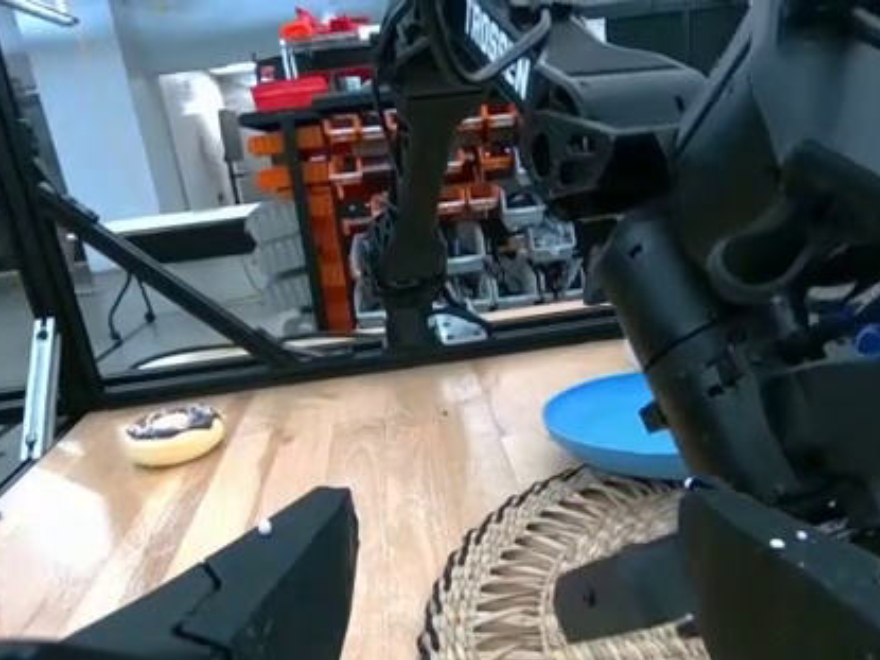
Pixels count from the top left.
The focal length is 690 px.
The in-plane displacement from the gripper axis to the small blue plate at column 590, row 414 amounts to 4 inches to the right and 6 inches down.
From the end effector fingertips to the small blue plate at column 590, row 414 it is 17 inches.
